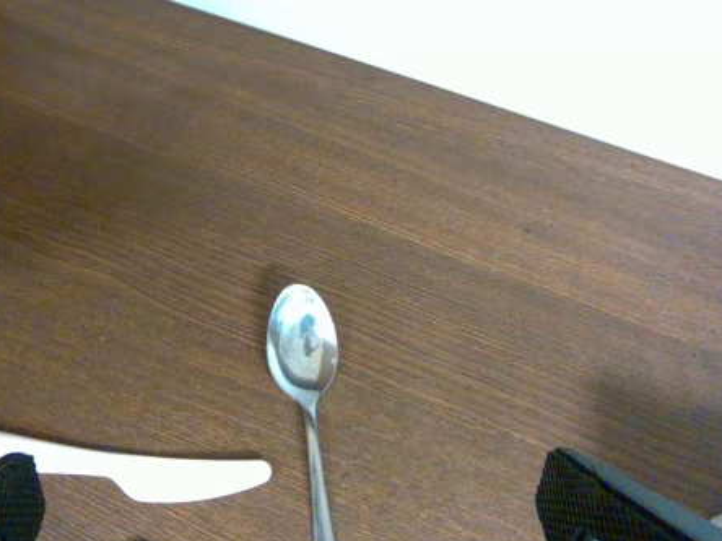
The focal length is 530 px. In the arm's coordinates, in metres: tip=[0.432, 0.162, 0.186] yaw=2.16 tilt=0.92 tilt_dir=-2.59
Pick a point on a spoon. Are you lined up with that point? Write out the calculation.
Spoon: pixel (301, 330)
Spot straight below the gripper: (270, 531)
Offset right in the image ≈ 0.014 m
Offset up in the image ≈ 0.101 m
Image right, in the arm's axes = (cos(yaw), sin(yaw)) = (cos(2.16), sin(2.16)) = (-0.556, 0.831)
Image up, in the arm's axes = (-sin(yaw), cos(yaw)) = (-0.831, -0.556)
Move = offset right × image right + offset up × image up = 0.014 × (-0.556, 0.831) + 0.101 × (-0.831, -0.556) = (-0.092, -0.045) m
Target = tip + move = (0.432, 0.162) + (-0.092, -0.045) = (0.340, 0.117) m
Length of the move = √((-0.092)² + (-0.045)²) = 0.102 m
Lined up (within 0.02 m)? 0.102 ≥ 0.02, so no
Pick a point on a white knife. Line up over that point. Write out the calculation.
White knife: pixel (160, 480)
Spot straight below the gripper: (270, 531)
Offset right in the image ≈ -0.059 m
Offset up in the image ≈ 0.024 m
Image right, in the arm's axes = (cos(yaw), sin(yaw)) = (cos(2.16), sin(2.16)) = (-0.556, 0.831)
Image up, in the arm's axes = (-sin(yaw), cos(yaw)) = (-0.831, -0.556)
Move = offset right × image right + offset up × image up = -0.059 × (-0.556, 0.831) + 0.024 × (-0.831, -0.556) = (0.013, -0.062) m
Target = tip + move = (0.432, 0.162) + (0.013, -0.062) = (0.445, 0.100) m
Length of the move = √(0.013² + (-0.062)²) = 0.063 m
Lined up before the move (within 0.02 m)? 0.063 ≥ 0.02, so no
